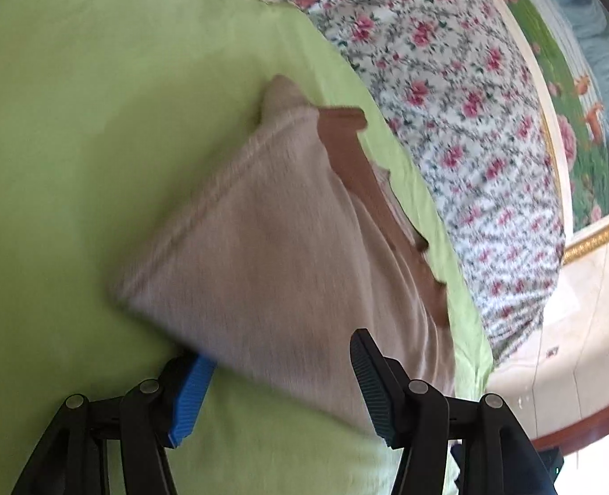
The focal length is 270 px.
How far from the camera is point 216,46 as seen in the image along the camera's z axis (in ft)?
0.61

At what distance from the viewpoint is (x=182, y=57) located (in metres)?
0.15

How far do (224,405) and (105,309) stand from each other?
0.210 feet

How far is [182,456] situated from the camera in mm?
76

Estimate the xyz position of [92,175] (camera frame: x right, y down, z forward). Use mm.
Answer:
(-84, -31, 83)

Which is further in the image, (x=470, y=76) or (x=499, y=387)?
(x=499, y=387)

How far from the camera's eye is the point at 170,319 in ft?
0.29

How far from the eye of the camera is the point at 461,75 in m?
0.35

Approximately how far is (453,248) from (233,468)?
0.63 metres

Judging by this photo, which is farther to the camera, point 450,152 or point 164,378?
point 450,152

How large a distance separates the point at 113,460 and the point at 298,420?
98 mm

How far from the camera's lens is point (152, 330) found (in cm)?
8.7

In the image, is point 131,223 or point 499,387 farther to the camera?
point 499,387

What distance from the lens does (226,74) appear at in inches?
7.22

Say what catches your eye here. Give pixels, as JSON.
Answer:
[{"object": "sweater", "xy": [271, 247]}]

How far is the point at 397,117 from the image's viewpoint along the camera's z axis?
0.45 m

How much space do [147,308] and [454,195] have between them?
576 millimetres

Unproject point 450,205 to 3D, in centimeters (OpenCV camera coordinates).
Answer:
(31.0, -9.2, 52.0)
